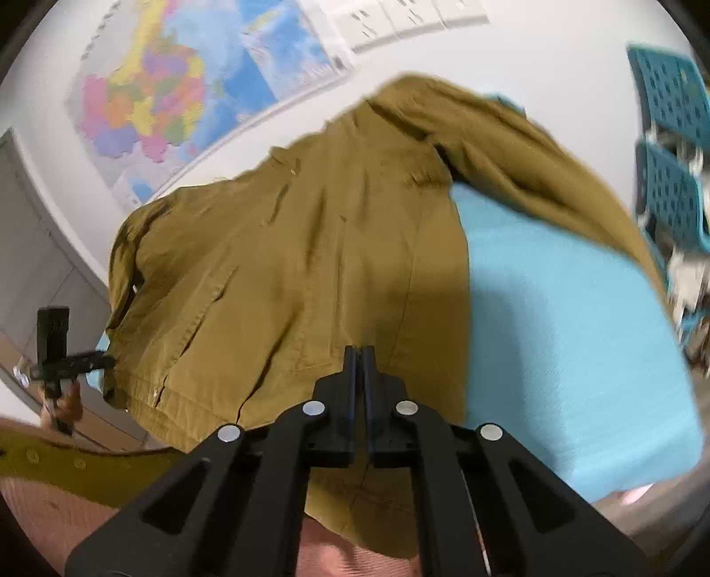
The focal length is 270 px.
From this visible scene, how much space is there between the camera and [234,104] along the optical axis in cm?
44.1

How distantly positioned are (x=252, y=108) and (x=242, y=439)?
60.3cm

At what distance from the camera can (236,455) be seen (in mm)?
56

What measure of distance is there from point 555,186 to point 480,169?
69 mm

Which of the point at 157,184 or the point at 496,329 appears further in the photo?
the point at 157,184

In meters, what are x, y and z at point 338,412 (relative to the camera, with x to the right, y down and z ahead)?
(-0.005, 0.037, 0.077)

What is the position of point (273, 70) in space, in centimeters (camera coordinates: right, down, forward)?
(-16.1, -42.5, 38.3)

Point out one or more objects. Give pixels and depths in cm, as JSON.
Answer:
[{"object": "blue mat", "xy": [555, 311], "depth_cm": 13.0}]

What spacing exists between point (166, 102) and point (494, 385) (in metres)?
0.80

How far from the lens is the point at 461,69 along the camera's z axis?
1.070ft

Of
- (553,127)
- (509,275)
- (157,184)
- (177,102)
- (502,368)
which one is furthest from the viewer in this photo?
(157,184)

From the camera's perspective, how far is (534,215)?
0.586 ft

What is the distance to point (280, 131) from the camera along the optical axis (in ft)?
1.59

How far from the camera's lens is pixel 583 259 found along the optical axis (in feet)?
0.45

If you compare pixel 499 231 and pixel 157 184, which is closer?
pixel 499 231

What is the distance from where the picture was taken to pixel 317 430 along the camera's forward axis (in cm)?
7.1

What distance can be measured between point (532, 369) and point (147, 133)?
896 millimetres

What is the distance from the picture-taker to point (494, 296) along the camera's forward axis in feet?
0.50
